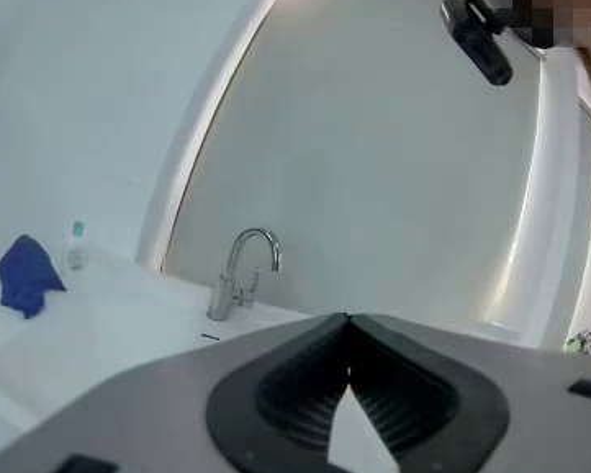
Does the point at <557, 267> appear closer to the camera than the point at <139, 69> in this picture?
Options: Yes | No
Answer: No
What distance separates the point at <403, 23> from the point at <342, 90>?
Options: 50 centimetres | 23 centimetres
Answer: 50 centimetres
What is the true 3D distance from the point at <534, 156> to the point at <557, 267>?
Options: 148 centimetres | 99 centimetres | 67 centimetres | 220 centimetres
Answer: 67 centimetres
